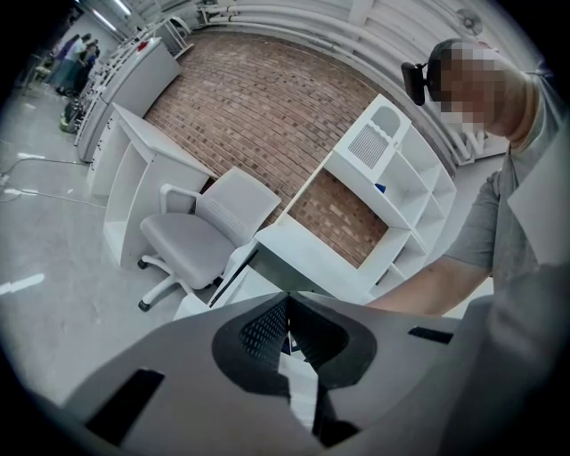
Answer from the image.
Compare the depth of the point at 362,111 and the white office chair seen at 200,235. Which is farther? point at 362,111
Compare the depth of the point at 310,124 and the point at 191,159. Which is farther? point at 310,124
Give an estimate of the distance between the point at 362,111 and the white office chair seen at 200,235. In cm, please. Digits only. 158.2
Could you tell me how far apart the point at 390,281 and the point at 294,215 really are? In cm, please. Digits only. 92.1
Depth reading at the point at 312,114? In cm, please. Digits only. 89.0
